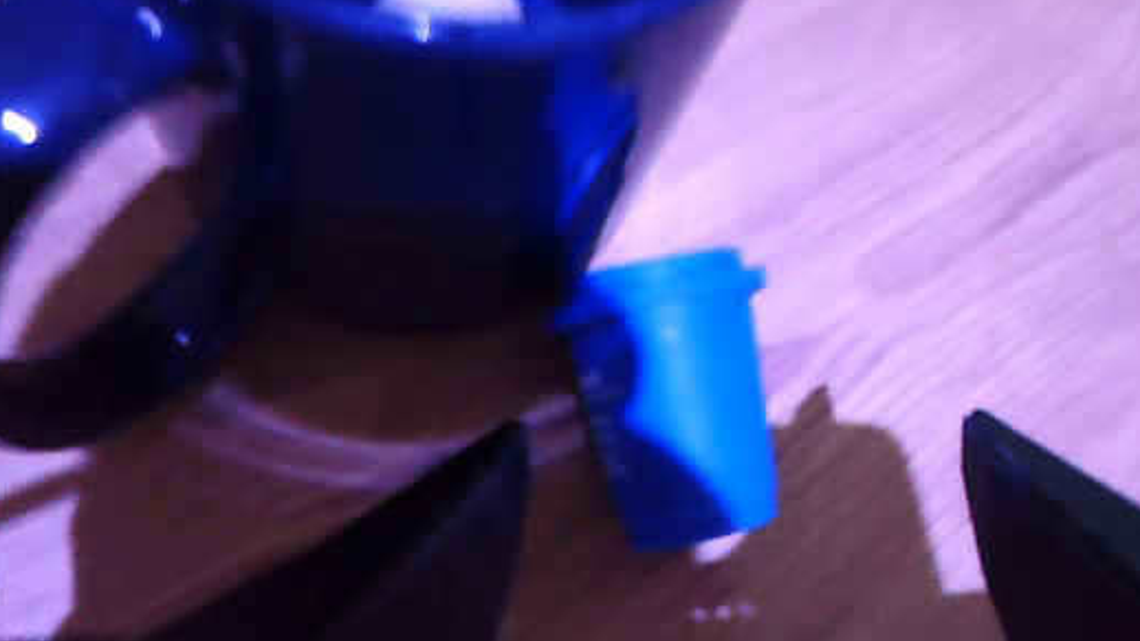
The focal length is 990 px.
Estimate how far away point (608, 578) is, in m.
0.162
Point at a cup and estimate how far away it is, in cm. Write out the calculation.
Location: (663, 349)
Edges: (654, 263), (707, 537)
Size in pixels = sqrt((707 - 654)**2 + (537 - 263)**2) = 279 px
Actual size ~ 4.2 cm
Depth = focal length * actual size / size in pixels = 990 * 4.2 / 279 = 14.9 cm
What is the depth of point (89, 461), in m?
0.148
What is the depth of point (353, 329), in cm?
16.5
